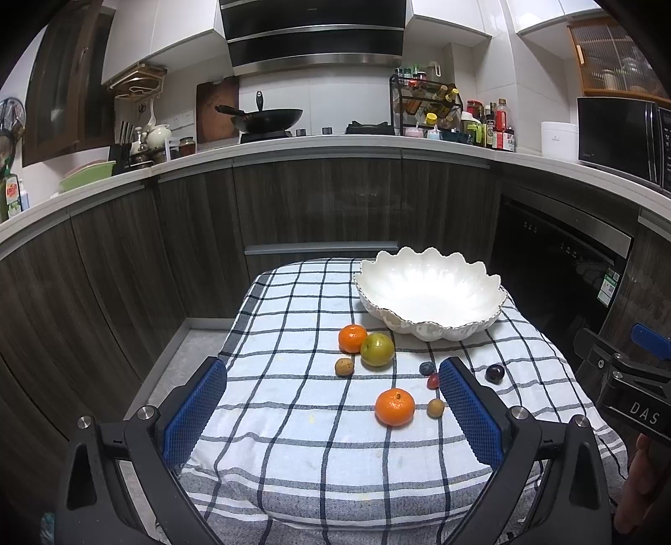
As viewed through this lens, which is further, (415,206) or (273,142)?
(415,206)

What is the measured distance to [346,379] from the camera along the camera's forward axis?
33.7 centimetres

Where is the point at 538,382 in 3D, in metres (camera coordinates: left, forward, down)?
(-0.307, 0.272, 0.144)

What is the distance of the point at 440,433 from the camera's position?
24.5 cm

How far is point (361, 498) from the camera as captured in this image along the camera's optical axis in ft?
0.613

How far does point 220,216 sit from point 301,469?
0.894 meters

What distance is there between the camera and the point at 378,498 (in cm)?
18.5

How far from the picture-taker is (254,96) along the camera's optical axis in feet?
3.570

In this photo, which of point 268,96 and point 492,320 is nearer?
point 492,320

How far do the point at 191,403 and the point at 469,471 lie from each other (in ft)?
0.917

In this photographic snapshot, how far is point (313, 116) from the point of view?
1164 millimetres

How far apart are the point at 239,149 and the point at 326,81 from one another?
29.73 inches

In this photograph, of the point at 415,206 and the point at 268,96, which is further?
the point at 268,96

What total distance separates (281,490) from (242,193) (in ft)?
2.905

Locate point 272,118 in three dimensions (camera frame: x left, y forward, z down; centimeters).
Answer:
(24.3, 87.5, -68.4)

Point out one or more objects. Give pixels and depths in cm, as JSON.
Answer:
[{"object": "round yellow-green fruit", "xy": [377, 349], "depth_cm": 33.8}, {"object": "small orange mandarin", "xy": [352, 338], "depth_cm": 37.4}, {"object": "small tan round fruit", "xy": [344, 367], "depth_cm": 33.6}]

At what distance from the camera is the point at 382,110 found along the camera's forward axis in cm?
113.7

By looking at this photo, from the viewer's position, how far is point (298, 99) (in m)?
1.110
